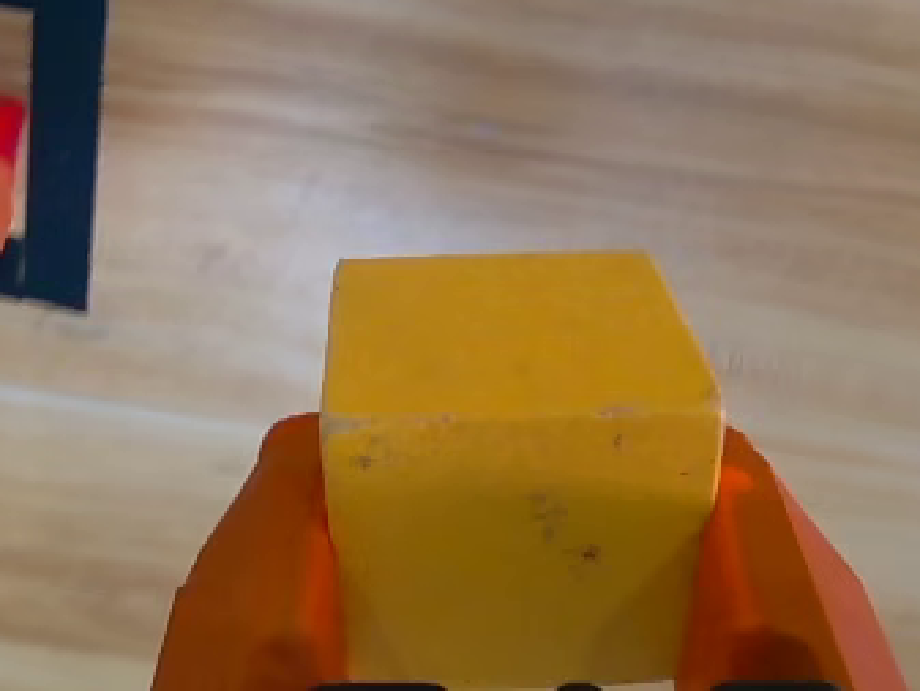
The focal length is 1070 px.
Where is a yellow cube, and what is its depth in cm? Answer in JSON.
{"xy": [522, 424], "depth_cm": 11.7}
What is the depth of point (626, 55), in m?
0.29
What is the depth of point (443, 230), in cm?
30.8
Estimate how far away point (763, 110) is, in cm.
29.5
